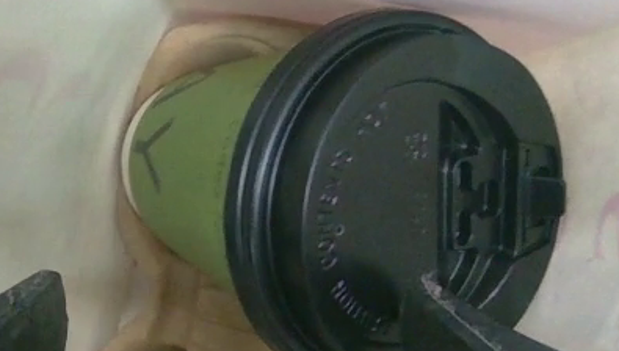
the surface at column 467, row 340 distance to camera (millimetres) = 110
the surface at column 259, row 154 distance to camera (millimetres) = 168
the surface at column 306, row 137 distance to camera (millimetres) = 166
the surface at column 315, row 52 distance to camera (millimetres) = 173
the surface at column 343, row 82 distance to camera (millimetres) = 168
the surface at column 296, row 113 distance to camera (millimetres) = 169
